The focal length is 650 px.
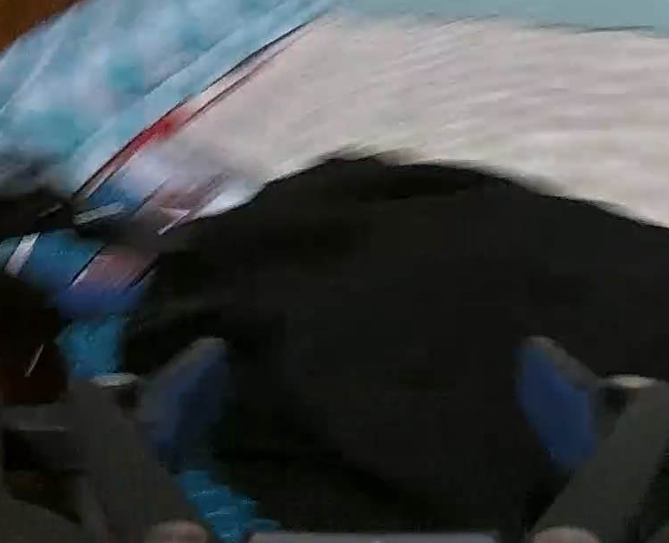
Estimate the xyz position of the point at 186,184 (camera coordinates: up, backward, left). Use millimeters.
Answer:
(75, -571, 130)

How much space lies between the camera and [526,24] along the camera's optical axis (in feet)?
1.742

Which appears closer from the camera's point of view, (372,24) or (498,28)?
(498,28)

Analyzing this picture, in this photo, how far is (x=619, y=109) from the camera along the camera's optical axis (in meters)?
0.384

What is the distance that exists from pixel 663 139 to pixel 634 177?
0.038 m

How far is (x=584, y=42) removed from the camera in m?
0.467

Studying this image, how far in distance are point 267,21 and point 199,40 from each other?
87mm

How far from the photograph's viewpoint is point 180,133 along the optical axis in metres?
0.667

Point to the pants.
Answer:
(563, 299)

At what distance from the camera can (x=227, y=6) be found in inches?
28.93

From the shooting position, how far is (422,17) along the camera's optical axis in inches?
24.97

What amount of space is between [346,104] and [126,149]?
253mm

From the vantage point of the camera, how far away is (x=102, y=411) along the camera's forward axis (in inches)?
3.33

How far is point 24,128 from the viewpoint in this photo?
66.6 cm

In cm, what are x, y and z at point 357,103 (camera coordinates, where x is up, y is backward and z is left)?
(13.8, -53.8, -1.9)

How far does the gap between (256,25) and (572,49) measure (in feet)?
1.345
